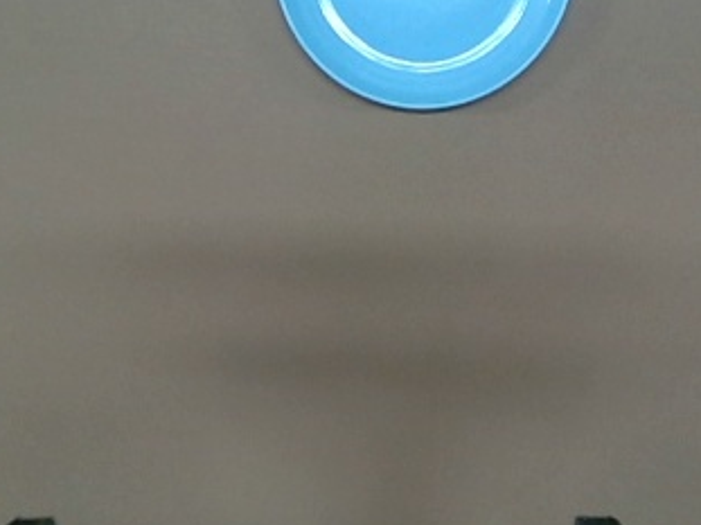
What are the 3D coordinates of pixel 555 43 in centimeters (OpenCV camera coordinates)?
(14.1, -15.1, 59.0)

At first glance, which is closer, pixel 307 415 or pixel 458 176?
pixel 458 176

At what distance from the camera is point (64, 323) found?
671 millimetres

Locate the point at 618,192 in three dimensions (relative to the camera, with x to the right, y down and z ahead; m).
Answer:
(0.191, -0.050, 0.615)

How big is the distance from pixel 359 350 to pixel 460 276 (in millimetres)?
95

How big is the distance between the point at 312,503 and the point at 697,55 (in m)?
0.442

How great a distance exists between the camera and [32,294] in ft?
2.186

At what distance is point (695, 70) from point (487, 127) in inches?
5.81

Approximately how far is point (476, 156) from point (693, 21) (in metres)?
0.173

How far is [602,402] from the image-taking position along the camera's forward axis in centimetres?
66.0

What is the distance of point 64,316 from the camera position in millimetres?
670

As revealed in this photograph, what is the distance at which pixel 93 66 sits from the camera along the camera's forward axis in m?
0.615

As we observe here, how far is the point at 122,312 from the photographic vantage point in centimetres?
66.6

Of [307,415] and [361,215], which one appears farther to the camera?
[307,415]

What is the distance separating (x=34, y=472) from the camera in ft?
2.328

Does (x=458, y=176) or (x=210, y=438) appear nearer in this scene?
(x=458, y=176)

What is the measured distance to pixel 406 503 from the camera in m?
0.695

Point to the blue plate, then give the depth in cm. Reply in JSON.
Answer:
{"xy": [368, 39], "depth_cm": 59.0}
